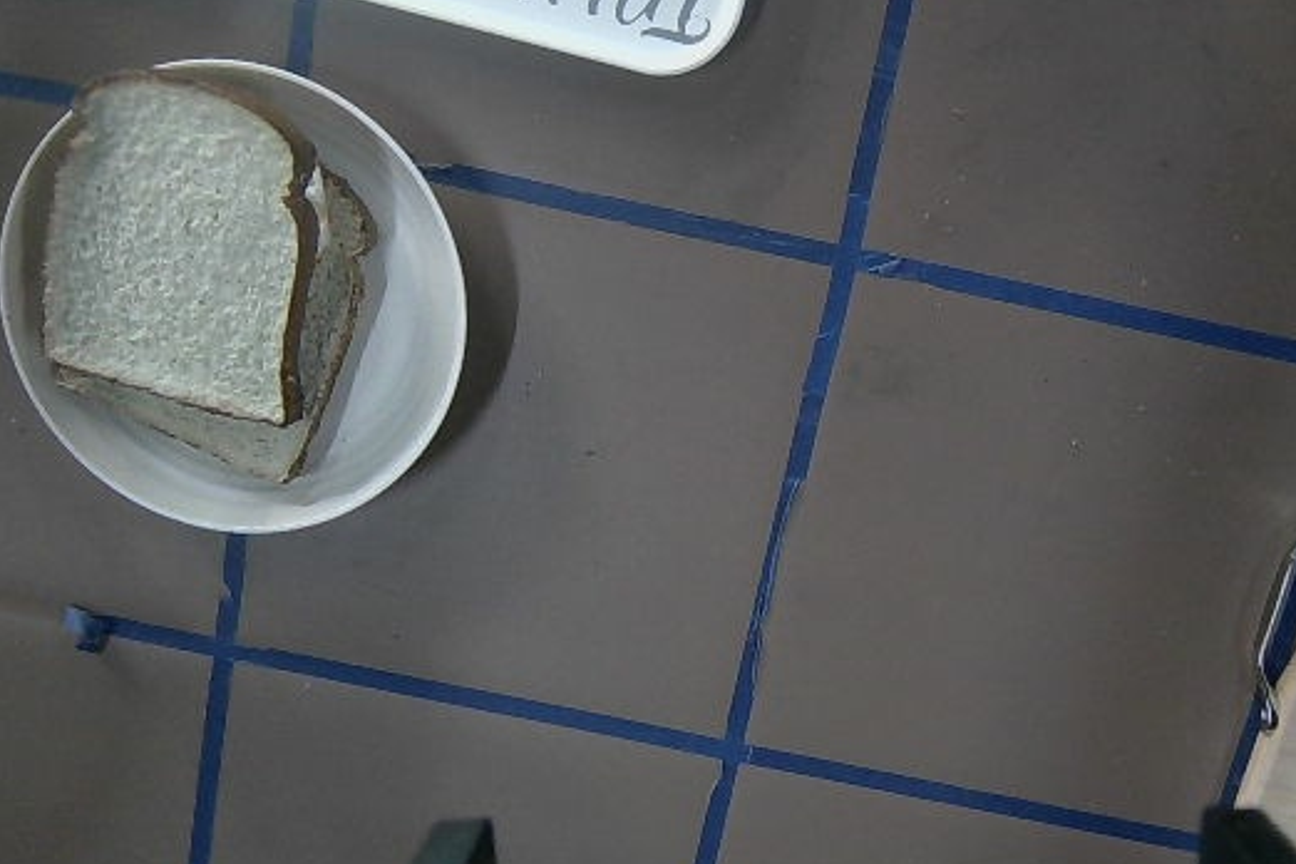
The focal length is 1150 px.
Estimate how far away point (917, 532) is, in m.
0.52
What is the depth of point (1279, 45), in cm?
47.6
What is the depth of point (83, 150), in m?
0.45
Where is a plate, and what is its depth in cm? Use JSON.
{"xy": [405, 358], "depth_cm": 50.6}
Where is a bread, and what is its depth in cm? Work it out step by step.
Pixel: (184, 224)
Endpoints: (167, 396), (195, 82)
Span in pixels = √((195 - 167)² + (396 - 82)²) = 315 px
Real span ≈ 13.0 cm
Depth = focal length · real span / span in pixels = 1150 · 13.0 / 315 = 47.5 cm
